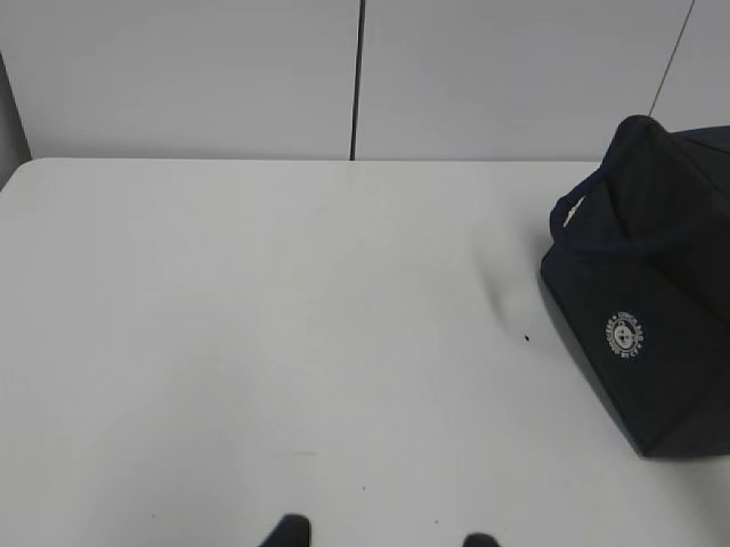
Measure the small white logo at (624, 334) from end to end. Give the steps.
True span ≈ 3.2 cm
Endpoints: (609, 319), (639, 349)
Span in the image = √((639 - 609)² + (349 - 319)²) = 42 px
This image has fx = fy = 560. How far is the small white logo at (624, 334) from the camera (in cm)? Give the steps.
Depth = focal length × true span / span in the image = 560 × 3.2 / 42 = 42.7 cm
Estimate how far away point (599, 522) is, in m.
0.383
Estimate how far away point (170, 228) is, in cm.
55.9
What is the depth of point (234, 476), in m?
0.394
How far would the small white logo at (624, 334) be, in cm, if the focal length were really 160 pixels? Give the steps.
Depth = focal length × true span / span in the image = 160 × 3.2 / 42 = 12.2 cm
